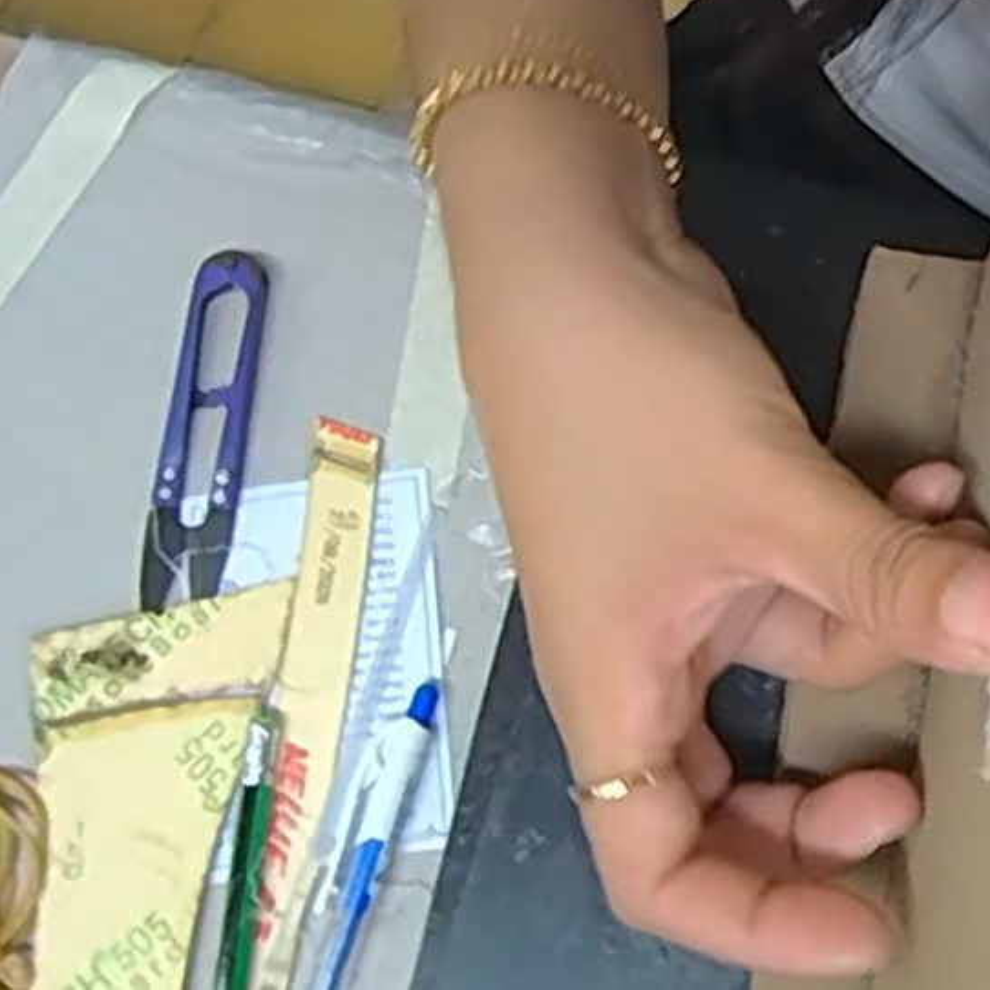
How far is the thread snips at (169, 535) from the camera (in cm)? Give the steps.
Endpoints: (240, 251), (176, 602)
True size ~ 9.4 cm
Apparent size = sqrt((240 - 176)**2 + (602 - 251)**2) = 357 px
Focal length ~ 1250 px
Depth = focal length * true size / apparent size = 1250 * 9.4 / 357 = 32.9 cm
